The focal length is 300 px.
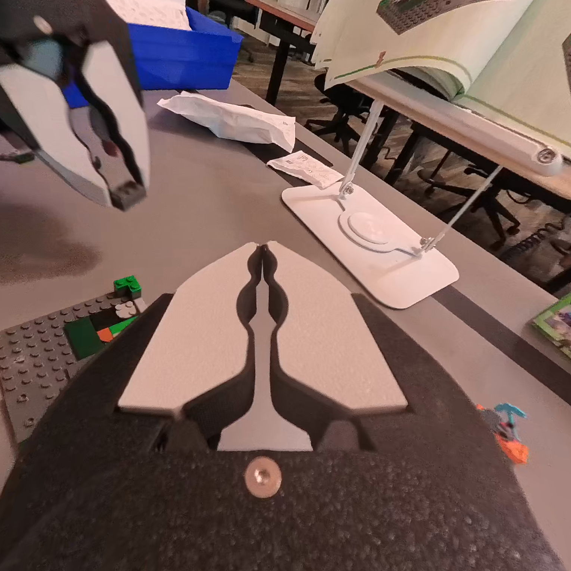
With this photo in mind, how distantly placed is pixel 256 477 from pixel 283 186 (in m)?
0.427

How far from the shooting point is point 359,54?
0.896 feet

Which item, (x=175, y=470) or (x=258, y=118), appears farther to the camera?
(x=258, y=118)

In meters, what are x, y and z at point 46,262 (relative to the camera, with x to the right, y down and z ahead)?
(-0.204, -0.020, 0.239)

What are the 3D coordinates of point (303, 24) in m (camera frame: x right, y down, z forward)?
(0.087, -1.463, 1.600)

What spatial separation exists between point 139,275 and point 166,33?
1.553ft

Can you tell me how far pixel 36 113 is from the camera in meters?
0.154

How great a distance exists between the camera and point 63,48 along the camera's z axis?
6.22 inches

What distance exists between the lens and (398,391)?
7.1 cm

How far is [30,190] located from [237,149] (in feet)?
0.943

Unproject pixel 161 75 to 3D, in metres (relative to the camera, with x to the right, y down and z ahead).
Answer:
(-0.235, -0.395, 0.520)

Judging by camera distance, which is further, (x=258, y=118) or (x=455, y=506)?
(x=258, y=118)

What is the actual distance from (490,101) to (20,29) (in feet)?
1.111

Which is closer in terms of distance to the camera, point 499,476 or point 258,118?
point 499,476

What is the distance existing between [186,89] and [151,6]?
195 mm

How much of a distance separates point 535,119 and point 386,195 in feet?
0.866

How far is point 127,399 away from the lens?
0.212ft

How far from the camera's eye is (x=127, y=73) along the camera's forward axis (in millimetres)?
181

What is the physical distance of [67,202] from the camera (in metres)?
0.288

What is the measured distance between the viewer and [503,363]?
336mm

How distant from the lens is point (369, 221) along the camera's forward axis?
0.419 metres
